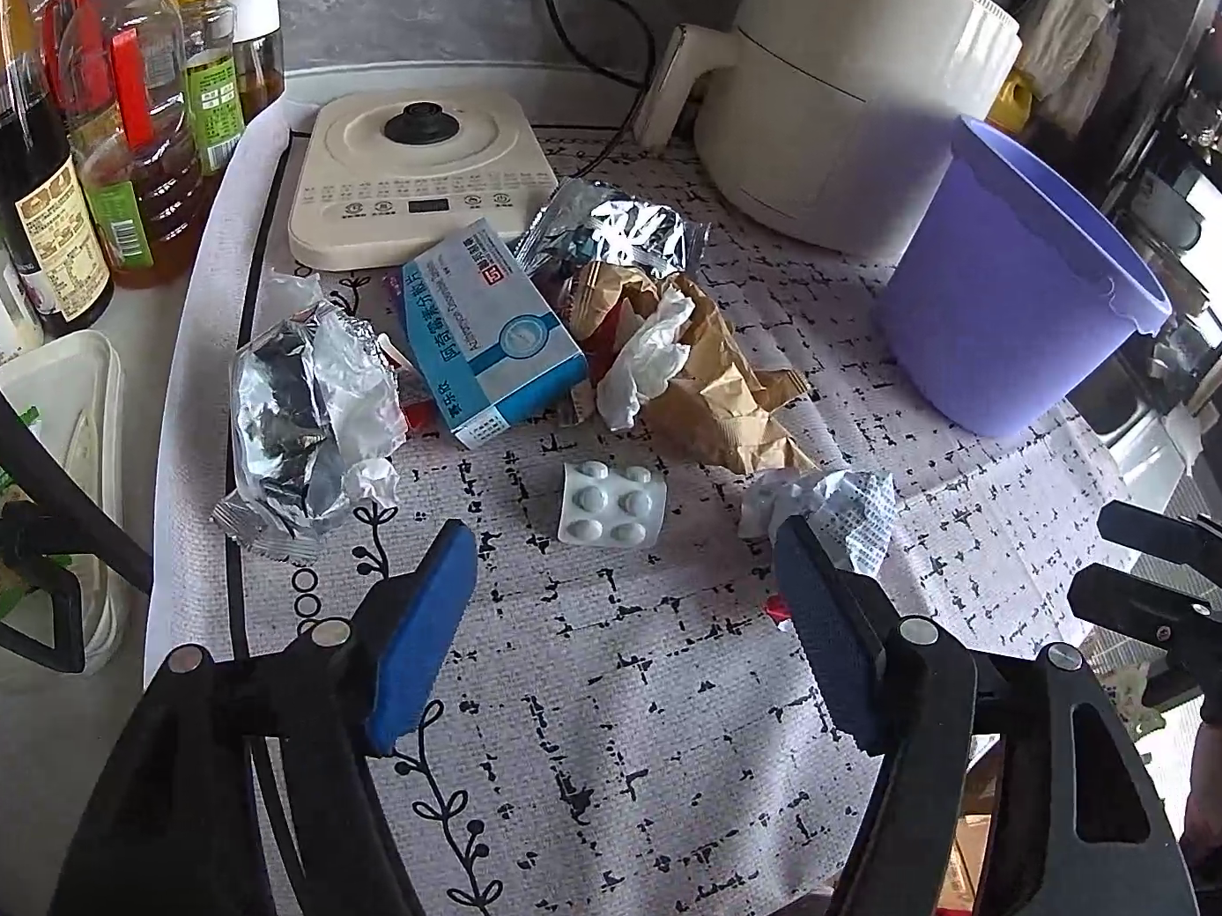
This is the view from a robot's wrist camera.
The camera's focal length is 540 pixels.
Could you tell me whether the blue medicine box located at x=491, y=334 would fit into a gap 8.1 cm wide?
Yes
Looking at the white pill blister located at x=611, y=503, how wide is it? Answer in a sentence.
I'd put it at 4.2 cm.
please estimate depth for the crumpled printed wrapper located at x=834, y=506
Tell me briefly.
Depth: 18.4 cm.
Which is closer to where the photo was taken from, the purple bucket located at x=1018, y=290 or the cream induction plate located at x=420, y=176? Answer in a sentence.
The purple bucket is closer to the camera.
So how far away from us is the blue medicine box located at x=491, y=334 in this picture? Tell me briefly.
23.1 cm from the camera.
